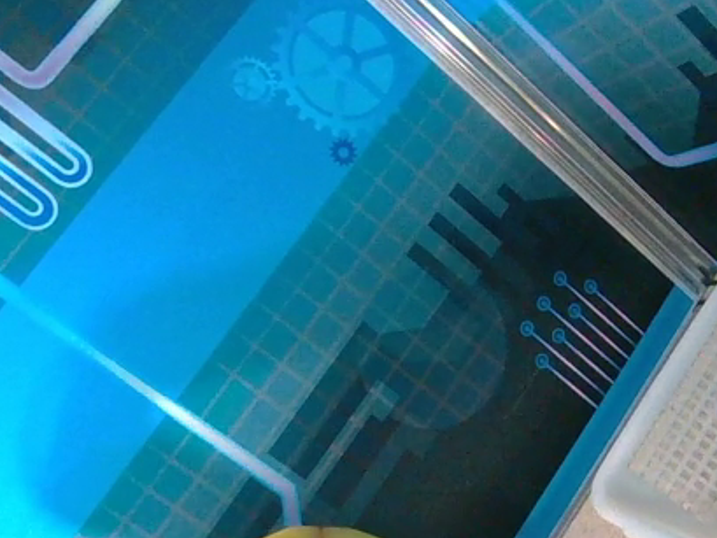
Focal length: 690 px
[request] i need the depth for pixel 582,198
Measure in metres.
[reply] Depth: 0.841 m.
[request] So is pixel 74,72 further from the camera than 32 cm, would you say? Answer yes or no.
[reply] yes
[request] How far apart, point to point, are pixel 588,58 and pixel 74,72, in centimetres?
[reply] Around 51.1 cm, point to point.
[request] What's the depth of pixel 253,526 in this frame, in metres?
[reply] Depth: 0.699 m.
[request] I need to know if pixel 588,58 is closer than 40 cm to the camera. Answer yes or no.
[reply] no
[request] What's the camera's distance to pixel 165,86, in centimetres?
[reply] I'd say 69.9 cm.
